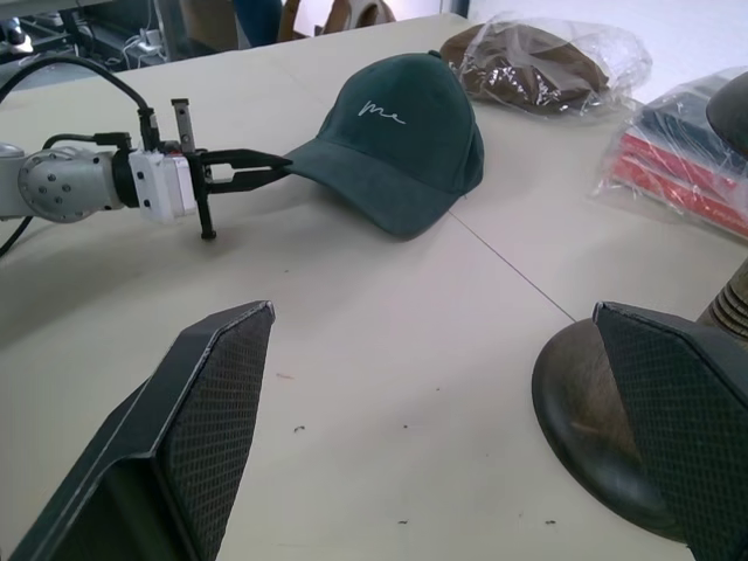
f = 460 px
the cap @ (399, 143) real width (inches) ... 6.3
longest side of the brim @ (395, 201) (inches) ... 6.0
